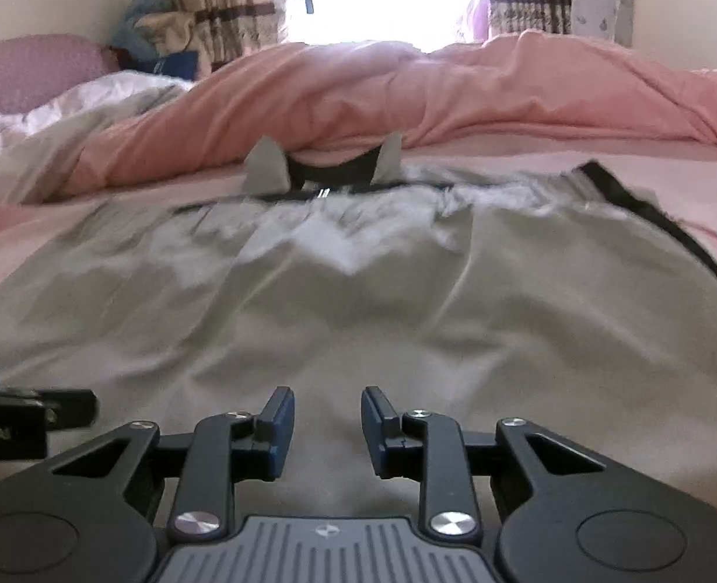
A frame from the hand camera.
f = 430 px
Estimate depth: point (491, 283). Tell me briefly.
=> The camera is 223 mm from point (491, 283).
Estimate depth: point (482, 37). Tell me briefly.
=> The camera is 2054 mm from point (482, 37).
Estimate depth: point (364, 139). Tell me briefly.
=> The camera is 620 mm from point (364, 139).
Estimate depth: point (432, 472). Tell me briefly.
=> The camera is 73 mm from point (432, 472).
Estimate depth: point (635, 184). Tell me briefly.
=> The camera is 384 mm from point (635, 184).
